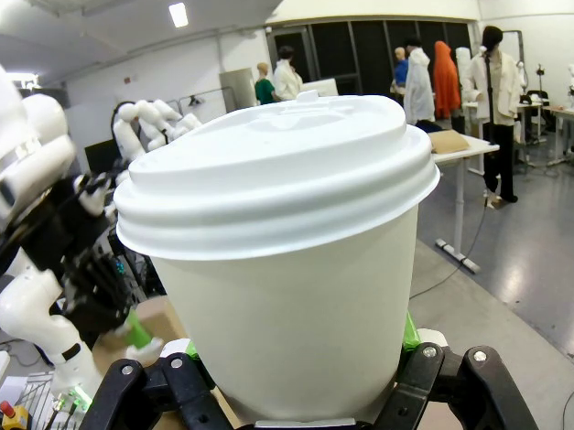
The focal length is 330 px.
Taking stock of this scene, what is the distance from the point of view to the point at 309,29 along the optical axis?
565.7 centimetres

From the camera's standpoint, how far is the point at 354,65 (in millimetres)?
6027

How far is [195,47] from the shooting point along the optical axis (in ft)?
18.13

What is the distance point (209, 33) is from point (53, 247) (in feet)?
20.98

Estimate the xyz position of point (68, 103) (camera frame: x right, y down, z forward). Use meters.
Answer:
(-4.222, -2.170, 5.211)

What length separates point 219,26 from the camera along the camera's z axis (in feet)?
16.91

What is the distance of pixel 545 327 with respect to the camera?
1.36 metres

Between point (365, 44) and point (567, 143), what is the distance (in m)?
4.16

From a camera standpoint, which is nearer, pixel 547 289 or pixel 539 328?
pixel 539 328

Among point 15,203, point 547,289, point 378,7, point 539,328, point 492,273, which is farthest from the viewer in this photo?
point 378,7

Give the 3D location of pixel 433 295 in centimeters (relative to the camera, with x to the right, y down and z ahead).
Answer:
(92.2, 50.6, 191.6)

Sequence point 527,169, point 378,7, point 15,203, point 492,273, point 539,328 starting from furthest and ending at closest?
point 378,7
point 527,169
point 492,273
point 539,328
point 15,203

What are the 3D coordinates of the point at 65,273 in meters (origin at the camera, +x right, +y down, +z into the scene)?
(-0.200, 0.052, 0.252)

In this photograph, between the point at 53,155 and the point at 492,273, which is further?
the point at 492,273

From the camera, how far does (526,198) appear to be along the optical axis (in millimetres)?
2807

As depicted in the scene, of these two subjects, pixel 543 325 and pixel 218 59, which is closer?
pixel 543 325

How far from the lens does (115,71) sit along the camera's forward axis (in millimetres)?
5315

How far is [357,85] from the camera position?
20.202 feet

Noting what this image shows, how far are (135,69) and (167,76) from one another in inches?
26.44

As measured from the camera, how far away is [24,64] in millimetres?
3089

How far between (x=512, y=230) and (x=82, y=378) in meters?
2.96

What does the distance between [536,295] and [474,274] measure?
0.49m

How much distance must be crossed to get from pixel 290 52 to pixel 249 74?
1.97 meters
